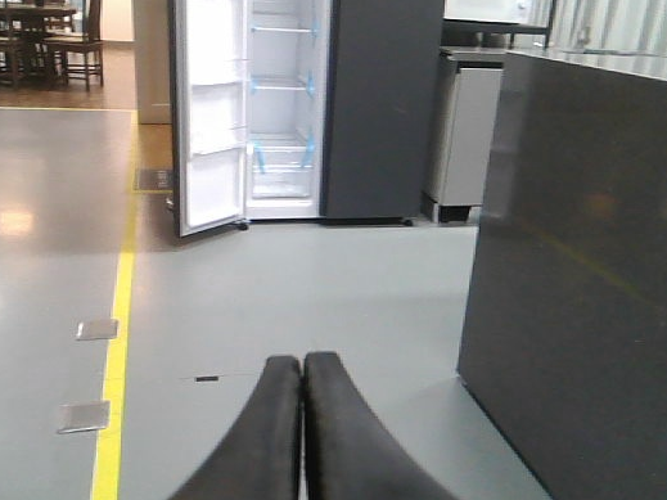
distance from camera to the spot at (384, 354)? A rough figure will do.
1.9 m.
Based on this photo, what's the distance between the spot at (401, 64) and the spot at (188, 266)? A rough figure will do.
1.3 m.
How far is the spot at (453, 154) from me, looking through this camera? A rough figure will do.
3.0 m.
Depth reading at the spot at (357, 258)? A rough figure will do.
2.6 m.
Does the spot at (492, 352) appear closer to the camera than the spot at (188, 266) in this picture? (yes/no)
Yes.
